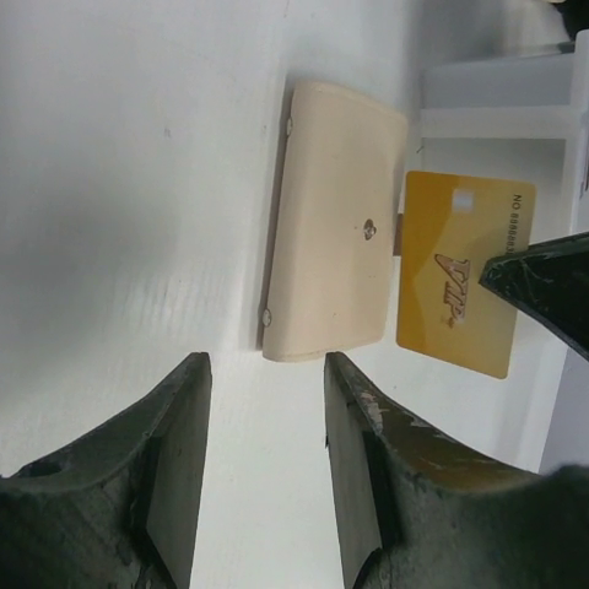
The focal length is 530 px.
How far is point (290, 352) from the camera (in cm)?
20.4
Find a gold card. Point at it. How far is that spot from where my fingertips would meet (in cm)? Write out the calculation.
Where the fingertips would meet: at (266, 362), depth: about 14.9 cm
Gold card: at (469, 214), depth: about 21.6 cm
Ahead = object depth - fingertip depth = 21.6 - 14.9 = 6.7 cm
Right of the fingertips: about 8.2 cm
Down from the fingertips: about -5.2 cm
Total distance = sqrt(ahead^2 + right^2 + down^2) = sqrt(6.7^2 + 8.2^2 + (-5.2)^2) = 11.8 cm
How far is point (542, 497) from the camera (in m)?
0.036
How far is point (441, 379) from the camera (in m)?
0.370
